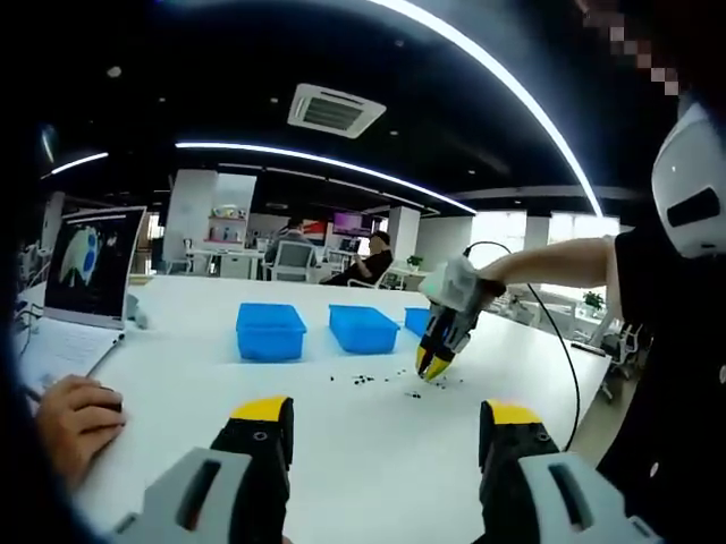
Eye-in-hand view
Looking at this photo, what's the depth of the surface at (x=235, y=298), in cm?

66.2

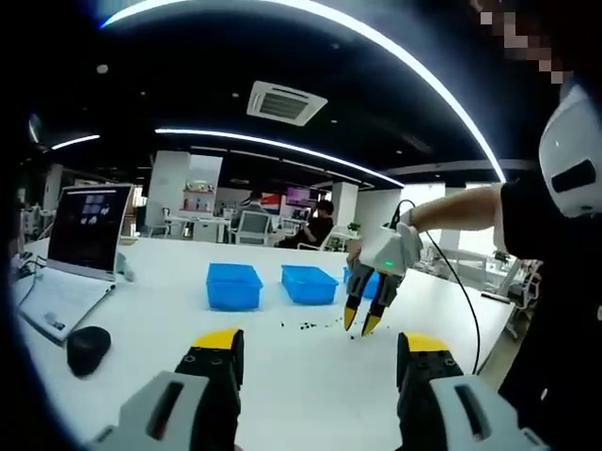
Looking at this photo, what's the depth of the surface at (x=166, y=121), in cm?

235.9

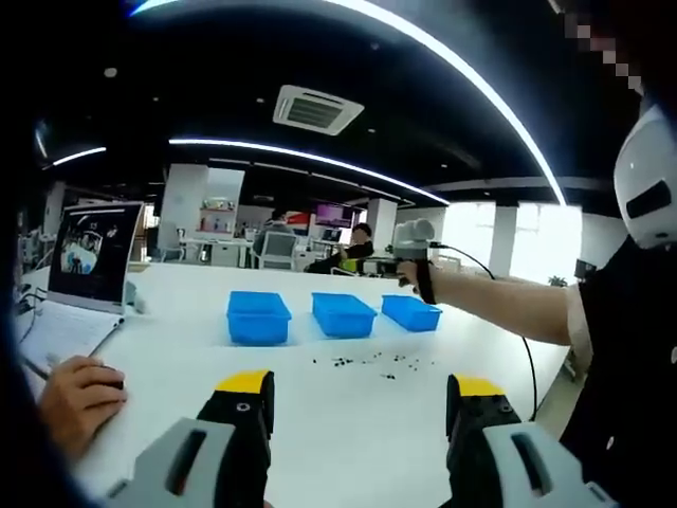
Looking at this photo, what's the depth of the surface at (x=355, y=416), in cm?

22.7

